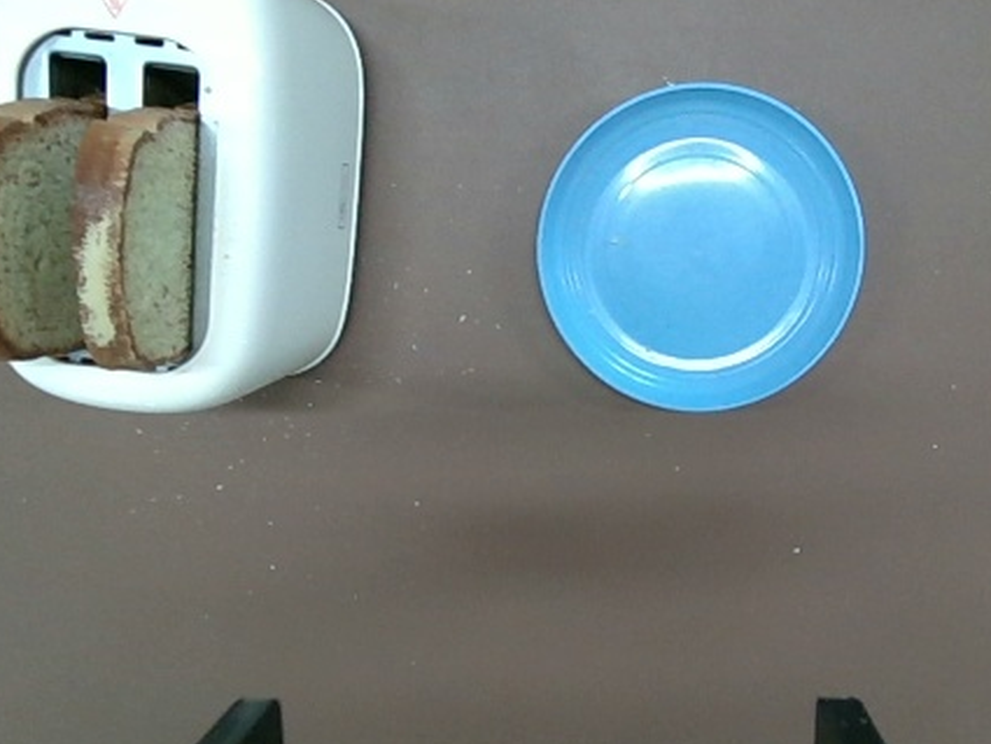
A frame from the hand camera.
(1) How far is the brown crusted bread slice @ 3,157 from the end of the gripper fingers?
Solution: 31.9 cm
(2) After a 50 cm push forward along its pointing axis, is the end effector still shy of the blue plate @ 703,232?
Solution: no
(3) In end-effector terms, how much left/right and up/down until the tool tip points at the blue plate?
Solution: right 6.7 cm; up 11.6 cm
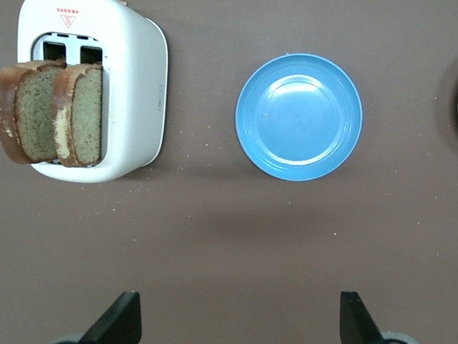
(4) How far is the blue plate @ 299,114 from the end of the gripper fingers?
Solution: 41.8 cm
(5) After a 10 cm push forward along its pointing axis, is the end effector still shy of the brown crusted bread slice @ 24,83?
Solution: yes
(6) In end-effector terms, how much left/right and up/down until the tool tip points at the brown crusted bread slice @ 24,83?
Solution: left 22.2 cm; up 13.1 cm
